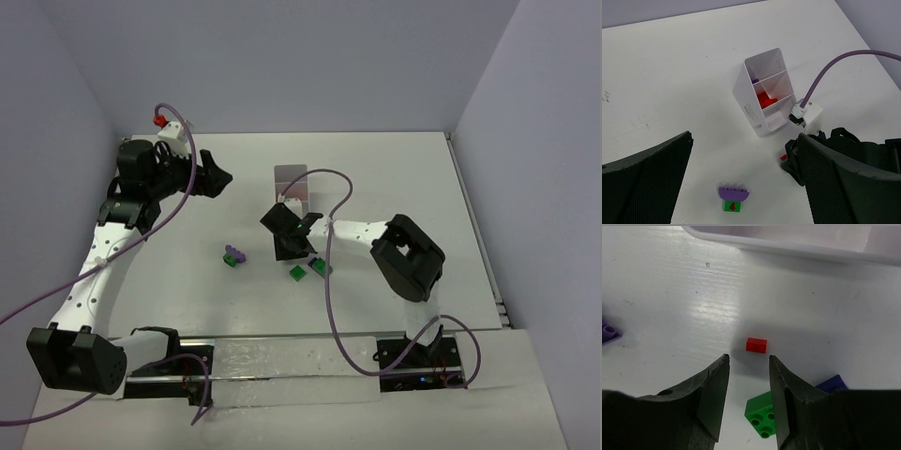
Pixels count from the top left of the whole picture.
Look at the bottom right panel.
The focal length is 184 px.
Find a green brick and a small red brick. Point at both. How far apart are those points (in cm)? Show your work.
Green brick: pixel (762, 415), depth ≈ 15.8 cm
Small red brick: pixel (756, 345), depth ≈ 14.7 cm
Gap in the image plane ≈ 6.1 cm
Depth gap = 15.8 - 14.7 = 1.1 cm
Distance = √(gap in the image plane² + depth gap²) = √(6.1² + 1.1²) = 6.2 cm
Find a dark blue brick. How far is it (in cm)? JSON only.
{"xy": [832, 383], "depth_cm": 15.5}
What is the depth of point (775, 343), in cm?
15.1
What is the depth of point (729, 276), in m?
0.135
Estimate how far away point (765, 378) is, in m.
0.165
